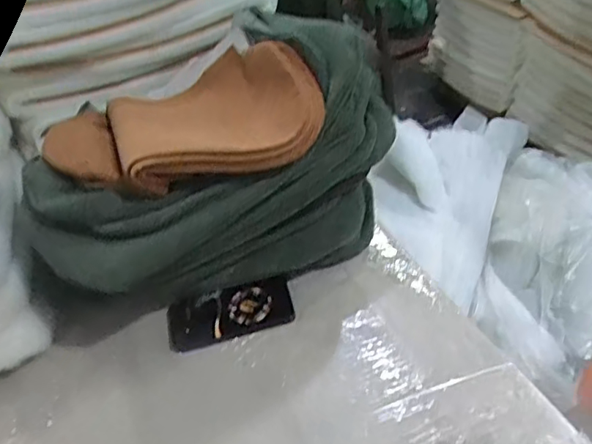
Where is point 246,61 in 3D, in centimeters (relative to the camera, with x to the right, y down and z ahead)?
(-6.6, -21.5, 75.2)

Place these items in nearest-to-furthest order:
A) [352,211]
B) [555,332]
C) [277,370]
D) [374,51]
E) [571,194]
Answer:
[277,370] < [352,211] < [555,332] < [571,194] < [374,51]

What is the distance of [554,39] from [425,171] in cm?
67.7

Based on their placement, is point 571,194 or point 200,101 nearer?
point 200,101

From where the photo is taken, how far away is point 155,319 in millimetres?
772

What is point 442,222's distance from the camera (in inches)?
55.52

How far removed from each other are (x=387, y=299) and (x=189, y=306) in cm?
27.1

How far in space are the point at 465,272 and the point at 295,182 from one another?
2.988ft

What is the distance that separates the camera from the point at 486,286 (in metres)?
1.287

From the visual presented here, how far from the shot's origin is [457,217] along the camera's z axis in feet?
4.684

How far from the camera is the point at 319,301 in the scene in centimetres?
76.3

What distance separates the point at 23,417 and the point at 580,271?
3.690 feet

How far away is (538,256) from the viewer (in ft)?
4.403

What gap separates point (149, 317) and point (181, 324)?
54 mm

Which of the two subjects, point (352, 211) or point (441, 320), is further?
point (352, 211)

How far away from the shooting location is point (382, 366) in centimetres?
68.3

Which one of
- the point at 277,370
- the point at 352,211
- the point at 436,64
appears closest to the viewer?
the point at 277,370

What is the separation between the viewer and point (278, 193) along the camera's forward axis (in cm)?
69.4

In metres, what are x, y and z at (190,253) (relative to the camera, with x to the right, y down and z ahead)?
(-0.132, 0.039, 0.698)

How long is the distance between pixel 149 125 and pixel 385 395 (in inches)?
17.07

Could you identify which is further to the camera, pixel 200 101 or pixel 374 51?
pixel 374 51

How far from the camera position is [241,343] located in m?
0.716

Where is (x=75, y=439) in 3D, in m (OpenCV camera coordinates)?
(-0.256, 0.252, 0.650)
